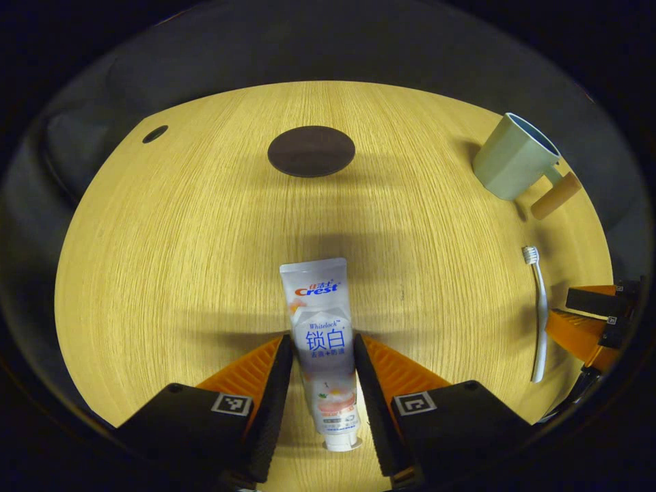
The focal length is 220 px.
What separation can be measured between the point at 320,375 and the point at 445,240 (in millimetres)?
154

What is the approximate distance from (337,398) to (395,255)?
0.127 meters

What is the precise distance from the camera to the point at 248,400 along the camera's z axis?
65 millimetres

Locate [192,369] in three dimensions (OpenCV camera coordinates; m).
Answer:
(-0.112, 0.116, 0.127)

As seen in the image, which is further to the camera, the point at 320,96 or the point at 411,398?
the point at 320,96

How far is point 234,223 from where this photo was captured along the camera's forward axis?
0.569 feet

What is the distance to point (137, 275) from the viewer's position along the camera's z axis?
0.504 feet

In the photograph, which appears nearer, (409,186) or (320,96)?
(409,186)

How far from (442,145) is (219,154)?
26.7cm

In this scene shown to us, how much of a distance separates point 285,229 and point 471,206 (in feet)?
0.600

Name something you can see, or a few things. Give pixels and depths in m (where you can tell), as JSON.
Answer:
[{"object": "toothpaste", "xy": [322, 342], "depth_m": 0.122}, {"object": "dark round coaster", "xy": [311, 151]}, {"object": "round wooden desktop", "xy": [172, 260], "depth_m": 0.160}]

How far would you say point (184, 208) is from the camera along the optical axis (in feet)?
0.591

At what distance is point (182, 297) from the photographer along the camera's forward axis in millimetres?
149

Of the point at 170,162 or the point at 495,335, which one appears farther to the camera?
the point at 170,162

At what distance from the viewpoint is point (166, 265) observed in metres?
0.158

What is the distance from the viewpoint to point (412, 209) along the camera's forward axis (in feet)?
0.590

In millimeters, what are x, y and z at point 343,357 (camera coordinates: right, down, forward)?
(10, 79, 120)

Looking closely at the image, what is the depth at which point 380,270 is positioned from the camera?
0.162 meters
